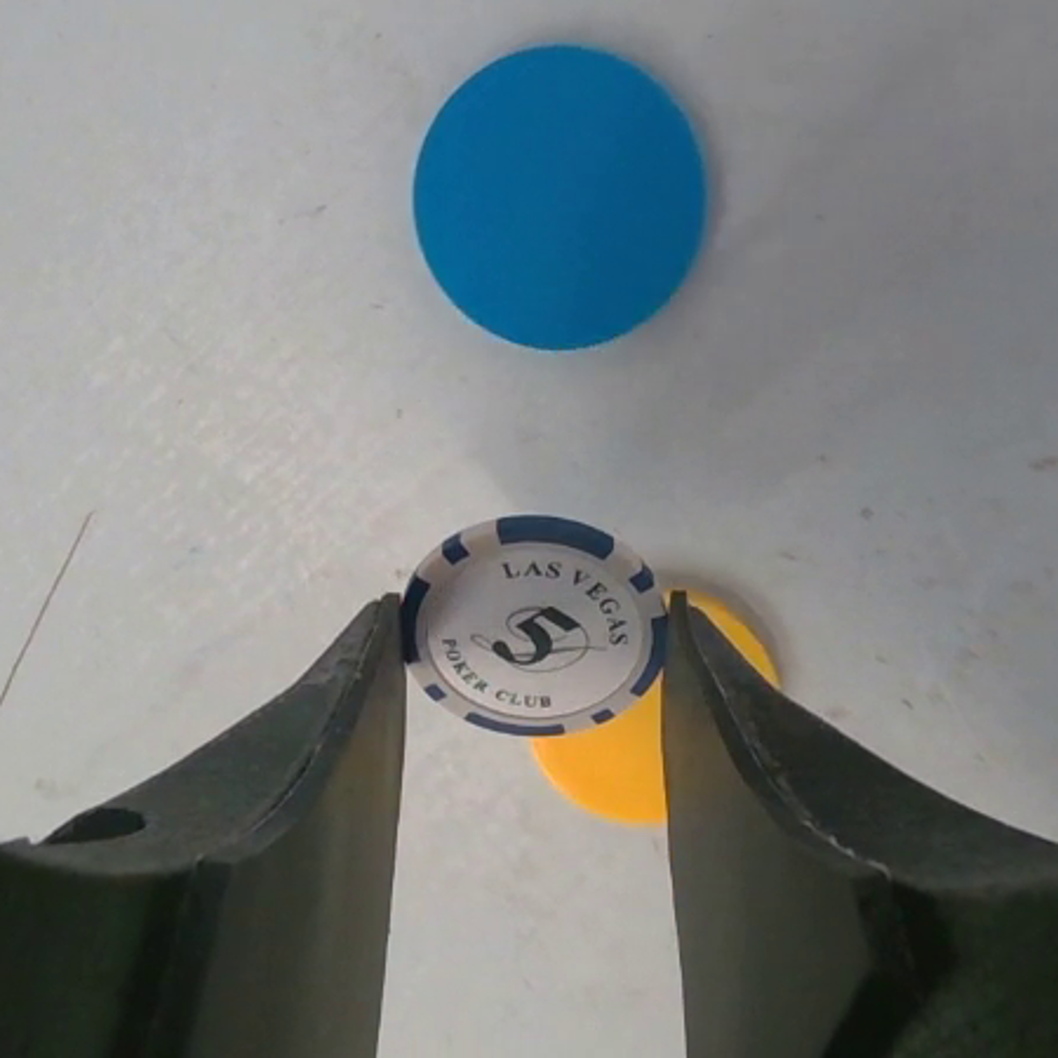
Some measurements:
Input: which is deeper the yellow disc at [603, 760] or the blue disc at [563, 161]
A) the blue disc B) the yellow disc
Output: B) the yellow disc
Input: What's the blue disc at [563, 161]'s width?
A) 0.2 inches B) 2.0 inches C) 0.4 inches D) 0.9 inches
Output: B) 2.0 inches
Input: How far into the scene is the blue-and-white chip at [534, 628], counting from the camera?
A) 3.7 inches B) 5.8 inches
Output: B) 5.8 inches
Input: Between the blue-and-white chip at [534, 628] and the yellow disc at [603, 760], what's the distance?
A) 4.2 inches B) 2.6 inches
Output: B) 2.6 inches
